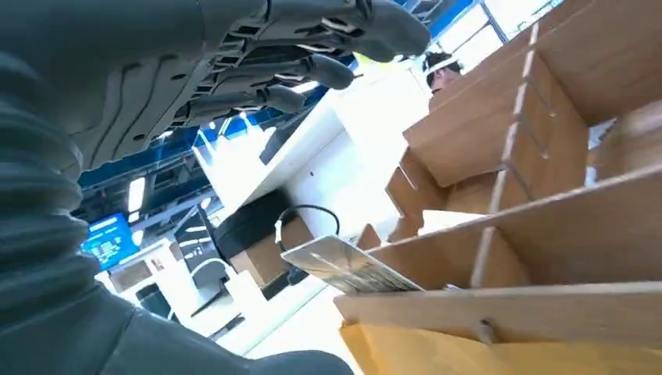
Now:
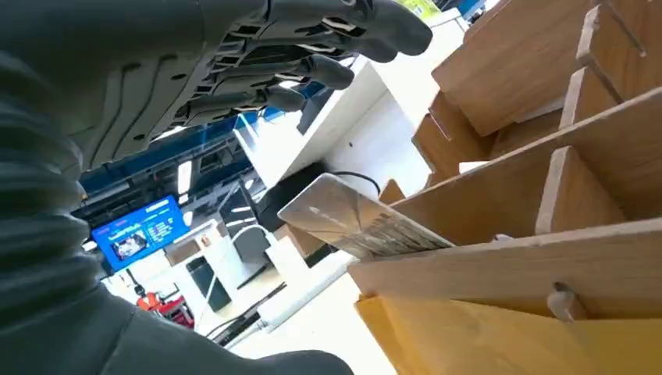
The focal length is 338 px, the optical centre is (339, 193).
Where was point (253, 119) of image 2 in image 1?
[213, 138]
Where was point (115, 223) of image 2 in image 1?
hidden
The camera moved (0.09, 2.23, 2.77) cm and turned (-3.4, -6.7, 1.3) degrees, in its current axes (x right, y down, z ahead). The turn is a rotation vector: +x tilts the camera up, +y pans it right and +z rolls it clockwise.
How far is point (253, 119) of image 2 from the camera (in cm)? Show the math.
Same point in image 1: (213, 138)
Lens distortion: small
With the camera's turn undone = (213, 138) rotated by (3.4, 6.7, -1.3) degrees = (254, 122)
Disparity in y = 122 - 119 = 3 px, too small to triangulate
Estimated depth ≈ 408.5 cm
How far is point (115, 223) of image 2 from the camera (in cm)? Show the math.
Same point in image 1: hidden, so can't triangulate
Estimated depth ≈ 440.2 cm
